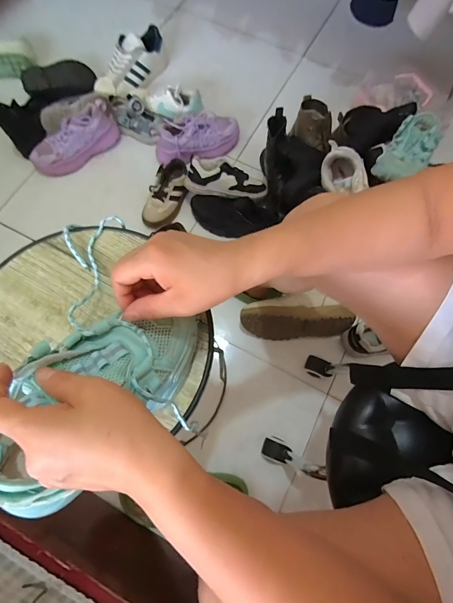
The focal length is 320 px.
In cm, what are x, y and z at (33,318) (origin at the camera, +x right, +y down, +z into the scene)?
(-22.1, 1.9, 36.1)

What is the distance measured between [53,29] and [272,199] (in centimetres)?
114.3

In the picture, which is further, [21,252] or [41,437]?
[21,252]

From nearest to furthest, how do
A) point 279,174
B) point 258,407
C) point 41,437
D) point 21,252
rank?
point 41,437, point 21,252, point 258,407, point 279,174

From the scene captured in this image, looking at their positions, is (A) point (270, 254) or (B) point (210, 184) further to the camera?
(B) point (210, 184)

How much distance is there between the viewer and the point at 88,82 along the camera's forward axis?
1.015m

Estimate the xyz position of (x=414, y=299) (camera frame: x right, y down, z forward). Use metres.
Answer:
(0.213, -0.002, 0.357)

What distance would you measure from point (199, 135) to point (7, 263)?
0.695 meters

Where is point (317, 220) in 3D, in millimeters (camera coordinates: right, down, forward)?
(91, -81, 315)

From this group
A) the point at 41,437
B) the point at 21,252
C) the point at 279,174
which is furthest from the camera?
the point at 279,174

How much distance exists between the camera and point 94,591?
1.329 feet

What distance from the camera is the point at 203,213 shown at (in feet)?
2.751

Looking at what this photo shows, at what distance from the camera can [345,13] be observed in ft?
2.969

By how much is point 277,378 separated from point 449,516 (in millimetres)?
461

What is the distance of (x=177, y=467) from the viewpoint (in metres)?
0.211

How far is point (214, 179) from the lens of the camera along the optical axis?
2.679 ft

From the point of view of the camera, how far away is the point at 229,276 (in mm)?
264

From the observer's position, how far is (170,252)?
0.256 metres

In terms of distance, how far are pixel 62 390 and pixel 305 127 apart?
2.940 feet

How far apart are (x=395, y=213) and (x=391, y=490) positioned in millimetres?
306

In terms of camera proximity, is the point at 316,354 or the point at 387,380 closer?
the point at 387,380

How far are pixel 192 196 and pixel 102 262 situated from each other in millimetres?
544

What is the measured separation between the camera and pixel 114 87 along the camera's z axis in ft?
3.213
